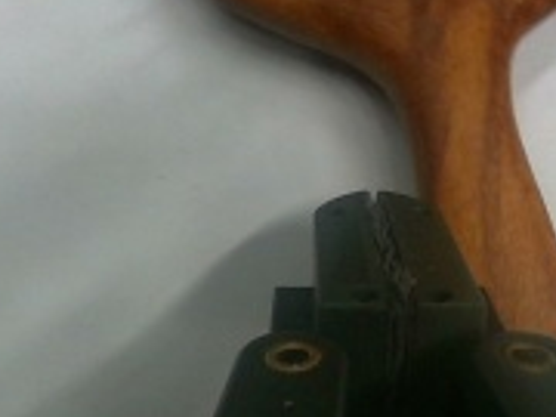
What distance is the spot at (26, 267) from the camera at?
1) 10.9cm
2) 6.8cm
3) 4.2cm
4) 2.6cm
-> 1
depth of the spot at (103, 109)
1) 6.2cm
2) 11.8cm
3) 22.4cm
4) 3.2cm
-> 2
Depth to the spot at (165, 325), please.
1) 6.5cm
2) 10.8cm
3) 4.0cm
-> 2
If I'm looking through this camera, how far away is the spot at (69, 26)?
1) 12.2cm
2) 3.1cm
3) 6.1cm
-> 1
From where this photo was taken, how far away is the spot at (13, 13)?
1) 4.5cm
2) 7.4cm
3) 2.7cm
4) 12.2cm
-> 4
the camera and the spot at (109, 50) less than 8cm apart?
1) Yes
2) No
-> 2
Depth estimate for the spot at (7, 131), please.
1) 1.7cm
2) 11.6cm
3) 3.3cm
4) 6.1cm
-> 2
